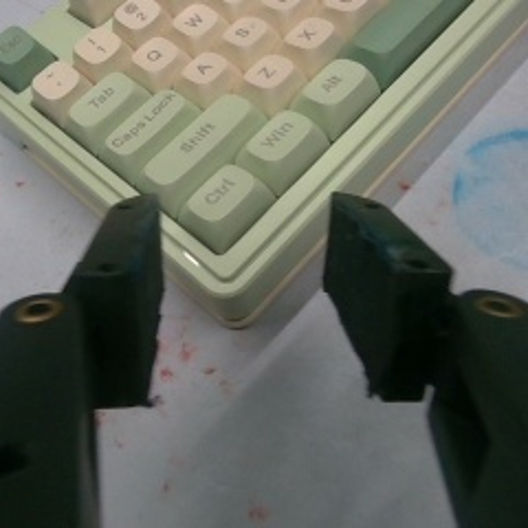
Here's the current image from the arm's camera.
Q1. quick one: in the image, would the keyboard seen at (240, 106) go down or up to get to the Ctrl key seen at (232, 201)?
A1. down

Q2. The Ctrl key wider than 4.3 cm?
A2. no

